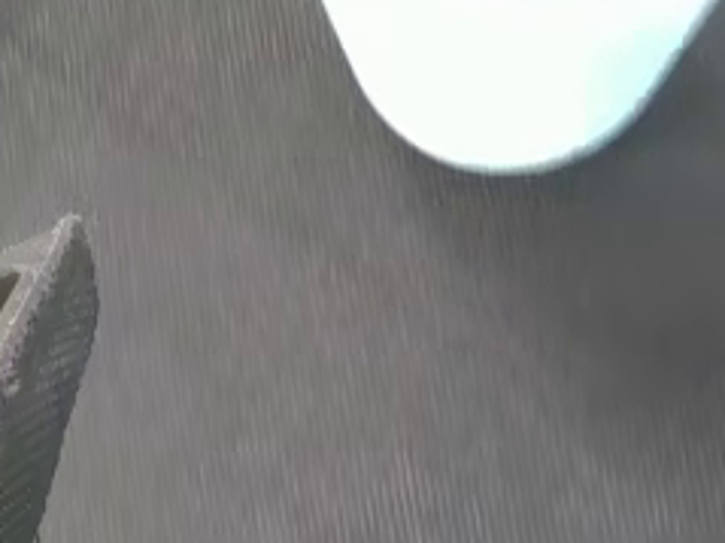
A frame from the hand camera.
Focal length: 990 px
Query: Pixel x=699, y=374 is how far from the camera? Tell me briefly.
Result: Maybe 0.205 m.
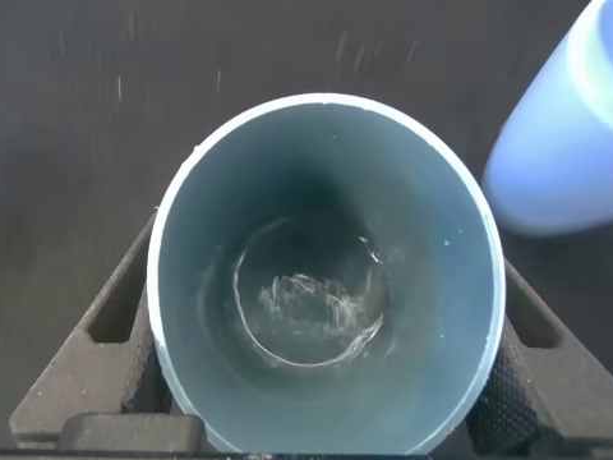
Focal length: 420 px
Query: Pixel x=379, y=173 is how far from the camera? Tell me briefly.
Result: Maybe 0.112 m.
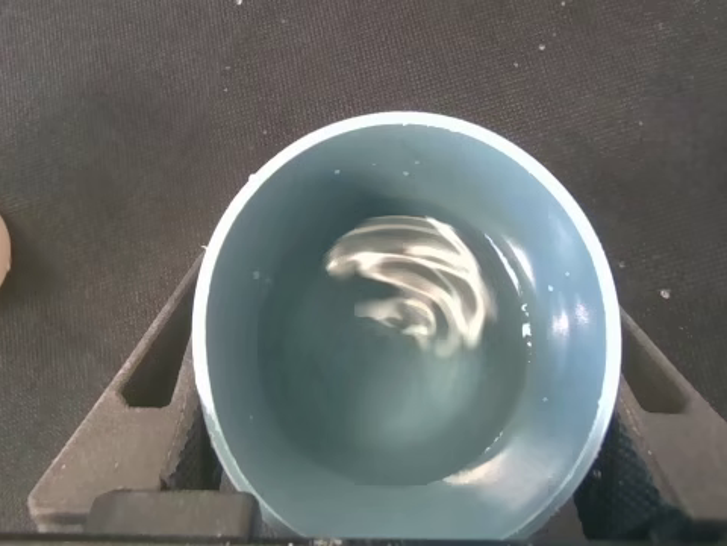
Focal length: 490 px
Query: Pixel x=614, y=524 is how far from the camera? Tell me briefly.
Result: Maybe 0.084 m.
